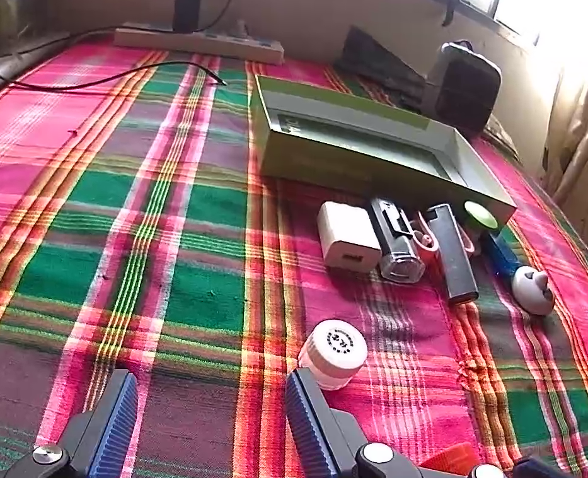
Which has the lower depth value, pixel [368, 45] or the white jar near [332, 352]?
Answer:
The white jar near [332, 352], I think.
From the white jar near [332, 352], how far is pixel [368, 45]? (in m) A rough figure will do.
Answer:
Around 0.62 m, point to point.
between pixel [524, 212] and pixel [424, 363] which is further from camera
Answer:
Pixel [524, 212] sits farther back.
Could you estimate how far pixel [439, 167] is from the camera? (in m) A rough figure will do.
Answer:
0.40 m from the camera.
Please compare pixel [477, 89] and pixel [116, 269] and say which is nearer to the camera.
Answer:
Closer: pixel [116, 269]
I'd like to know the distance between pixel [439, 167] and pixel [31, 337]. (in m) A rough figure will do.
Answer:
It comes to 0.40 m.
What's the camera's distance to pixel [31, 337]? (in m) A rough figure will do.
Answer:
0.14 m.
